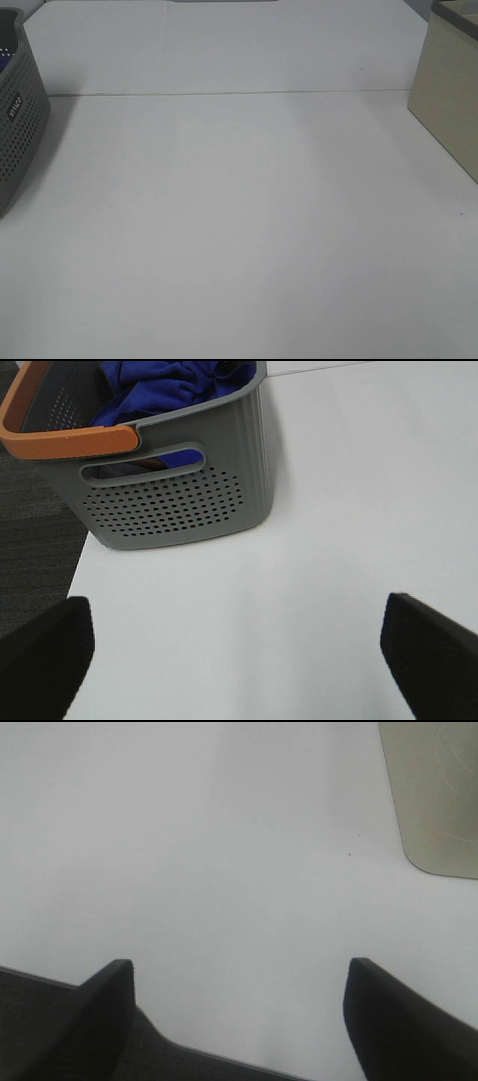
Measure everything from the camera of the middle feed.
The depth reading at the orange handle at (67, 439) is 31.4 centimeters.
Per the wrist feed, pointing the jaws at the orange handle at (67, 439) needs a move up.
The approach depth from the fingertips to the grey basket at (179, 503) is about 27.9 centimeters.
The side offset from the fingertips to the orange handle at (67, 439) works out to 14.0 centimeters left.
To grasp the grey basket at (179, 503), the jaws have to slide left.
